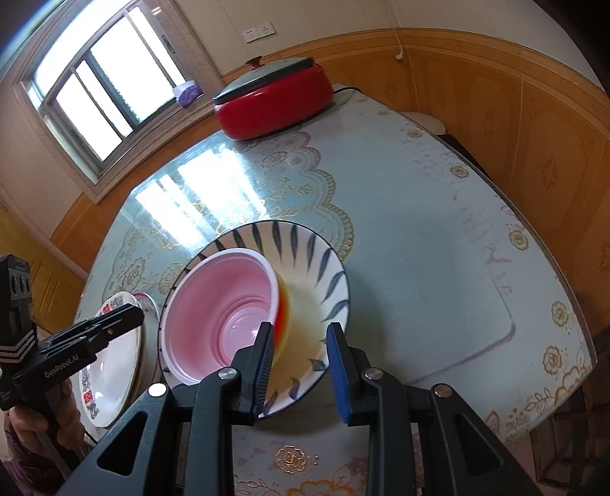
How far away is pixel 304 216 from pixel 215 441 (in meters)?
0.274

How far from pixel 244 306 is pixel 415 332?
0.152 meters

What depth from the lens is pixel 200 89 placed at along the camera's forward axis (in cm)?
101.0

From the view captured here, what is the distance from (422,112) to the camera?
1.205 m

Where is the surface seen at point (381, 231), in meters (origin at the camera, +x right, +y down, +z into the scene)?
(0.088, -0.038, 0.240)

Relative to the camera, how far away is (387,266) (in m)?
0.216

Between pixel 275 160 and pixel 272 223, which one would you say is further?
pixel 275 160

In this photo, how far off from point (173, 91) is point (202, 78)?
0.718ft

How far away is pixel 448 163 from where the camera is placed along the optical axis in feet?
0.858

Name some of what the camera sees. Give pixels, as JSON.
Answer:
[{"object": "yellow-orange bowl", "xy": [284, 305]}]

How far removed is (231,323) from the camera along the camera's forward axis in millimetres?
208

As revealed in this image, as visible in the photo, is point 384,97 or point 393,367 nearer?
point 393,367

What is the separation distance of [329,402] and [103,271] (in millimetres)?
671

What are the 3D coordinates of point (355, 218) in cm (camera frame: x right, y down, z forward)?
(6.4, -5.5, 26.3)

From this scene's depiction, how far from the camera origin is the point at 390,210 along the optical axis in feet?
0.828

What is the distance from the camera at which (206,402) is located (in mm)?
61

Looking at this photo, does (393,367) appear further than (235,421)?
Yes

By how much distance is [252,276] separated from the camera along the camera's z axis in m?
0.199
